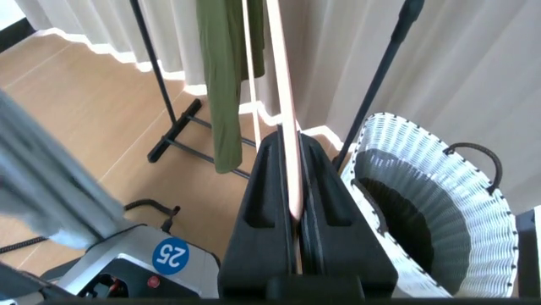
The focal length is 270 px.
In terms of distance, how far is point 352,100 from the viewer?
1080 mm

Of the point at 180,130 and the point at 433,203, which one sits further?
the point at 180,130

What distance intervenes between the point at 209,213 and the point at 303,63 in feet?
2.209

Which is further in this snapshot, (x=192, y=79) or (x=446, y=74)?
(x=192, y=79)

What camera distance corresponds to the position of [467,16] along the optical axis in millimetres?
693

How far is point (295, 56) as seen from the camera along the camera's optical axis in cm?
99.7

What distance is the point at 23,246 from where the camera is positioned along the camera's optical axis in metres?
0.970

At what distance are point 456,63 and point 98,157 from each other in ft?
4.477

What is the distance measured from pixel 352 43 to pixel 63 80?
135.7cm

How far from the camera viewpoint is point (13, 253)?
956mm

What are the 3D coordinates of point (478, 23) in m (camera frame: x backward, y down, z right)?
(-0.697, -0.334, 0.546)

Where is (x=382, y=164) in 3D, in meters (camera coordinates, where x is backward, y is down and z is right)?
(-0.968, 0.041, 0.408)

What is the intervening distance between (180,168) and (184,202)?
0.149 metres

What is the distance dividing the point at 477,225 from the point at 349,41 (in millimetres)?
641

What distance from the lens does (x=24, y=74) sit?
1.352 metres

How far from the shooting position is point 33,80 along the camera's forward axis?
1339 millimetres

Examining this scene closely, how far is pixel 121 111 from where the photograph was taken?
1.278 metres

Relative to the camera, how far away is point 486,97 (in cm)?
87.4

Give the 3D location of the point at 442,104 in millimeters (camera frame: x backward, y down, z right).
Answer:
(-946, -168, 611)

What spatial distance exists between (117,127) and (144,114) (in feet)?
0.423
